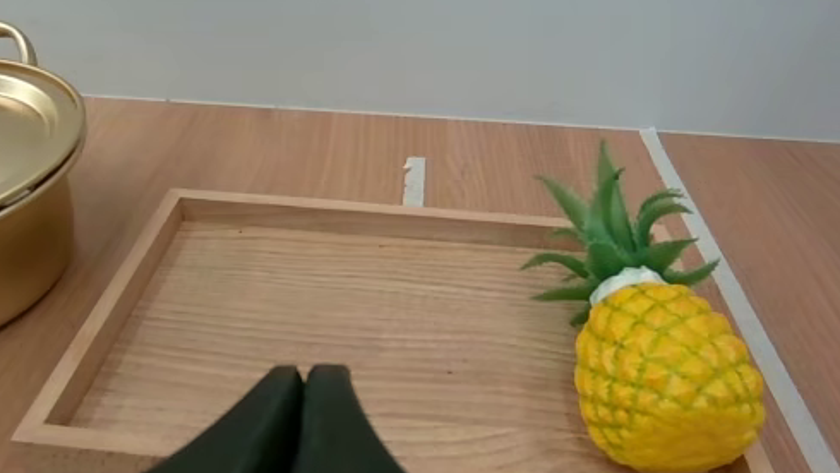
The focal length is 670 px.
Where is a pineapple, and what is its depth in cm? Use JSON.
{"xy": [671, 386], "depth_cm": 20.8}
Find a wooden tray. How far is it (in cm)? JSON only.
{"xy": [235, 285], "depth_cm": 31.7}
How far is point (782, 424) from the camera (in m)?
0.270
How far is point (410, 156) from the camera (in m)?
0.438
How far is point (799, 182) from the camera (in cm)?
42.8
